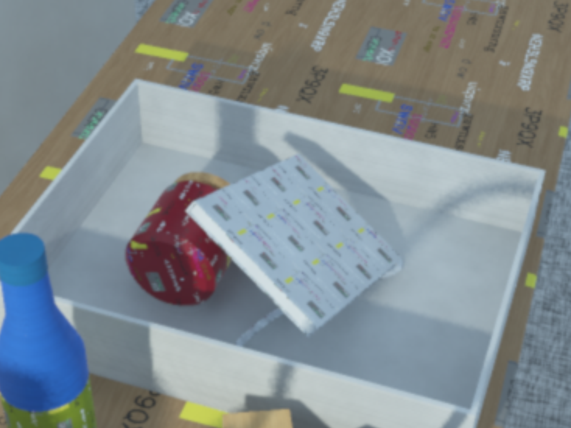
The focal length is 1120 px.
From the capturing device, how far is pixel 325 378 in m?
0.810

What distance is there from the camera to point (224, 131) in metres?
1.090

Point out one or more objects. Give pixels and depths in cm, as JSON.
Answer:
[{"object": "bottle", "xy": [44, 385], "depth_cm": 71.0}, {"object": "jar", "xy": [178, 246], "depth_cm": 90.5}, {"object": "book", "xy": [296, 240], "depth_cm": 89.8}]

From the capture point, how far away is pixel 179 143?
1120 millimetres

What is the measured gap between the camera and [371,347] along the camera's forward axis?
3.040 feet

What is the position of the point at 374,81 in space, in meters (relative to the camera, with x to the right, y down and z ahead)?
(0.097, -0.145, 1.235)

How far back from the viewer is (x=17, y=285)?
0.671 meters

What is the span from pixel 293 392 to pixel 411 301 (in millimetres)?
183

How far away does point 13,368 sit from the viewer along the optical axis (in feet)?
2.318

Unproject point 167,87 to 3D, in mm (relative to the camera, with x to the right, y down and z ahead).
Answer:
(-114, -121, 1082)

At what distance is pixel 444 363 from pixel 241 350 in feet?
0.619

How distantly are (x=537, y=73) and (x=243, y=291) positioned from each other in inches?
18.94

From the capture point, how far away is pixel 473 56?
4.196ft

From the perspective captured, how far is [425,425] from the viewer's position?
2.642 feet
